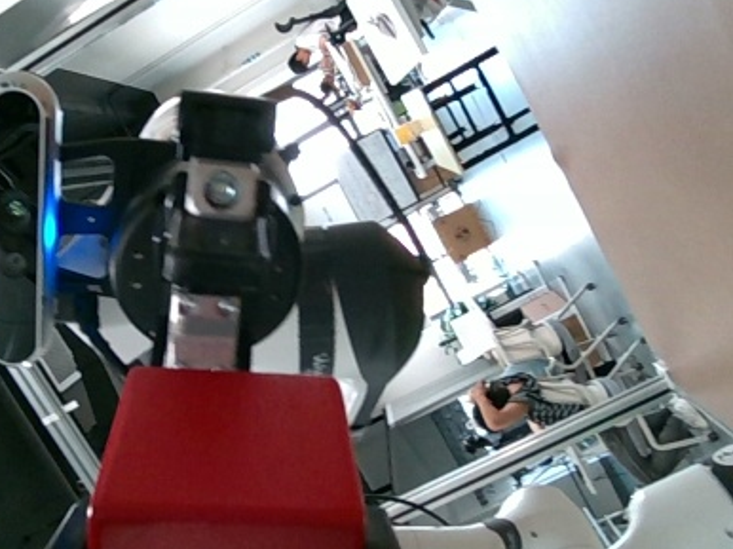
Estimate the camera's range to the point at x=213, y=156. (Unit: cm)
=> I'd estimate 22.9 cm.
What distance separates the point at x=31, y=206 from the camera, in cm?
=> Somewhere near 25.2 cm.
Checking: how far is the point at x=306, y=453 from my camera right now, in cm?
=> About 15.1 cm.
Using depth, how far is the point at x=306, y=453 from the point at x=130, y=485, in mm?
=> About 36 mm apart.
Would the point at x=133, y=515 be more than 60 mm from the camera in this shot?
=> yep
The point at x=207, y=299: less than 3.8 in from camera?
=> nope
